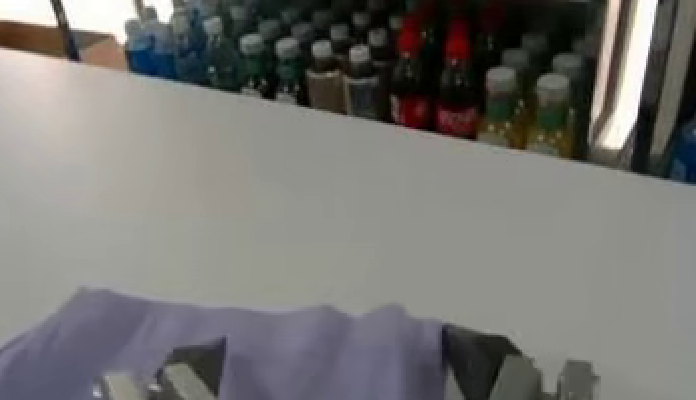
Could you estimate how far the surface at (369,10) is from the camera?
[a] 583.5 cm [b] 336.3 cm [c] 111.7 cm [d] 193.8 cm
c
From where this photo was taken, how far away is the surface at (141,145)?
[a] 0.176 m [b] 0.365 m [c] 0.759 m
b
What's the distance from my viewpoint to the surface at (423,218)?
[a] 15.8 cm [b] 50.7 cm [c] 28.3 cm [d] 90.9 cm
c
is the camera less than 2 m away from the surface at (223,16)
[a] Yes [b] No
a
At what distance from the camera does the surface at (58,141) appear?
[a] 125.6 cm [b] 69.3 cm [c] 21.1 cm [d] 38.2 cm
d
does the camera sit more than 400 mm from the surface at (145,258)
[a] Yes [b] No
b
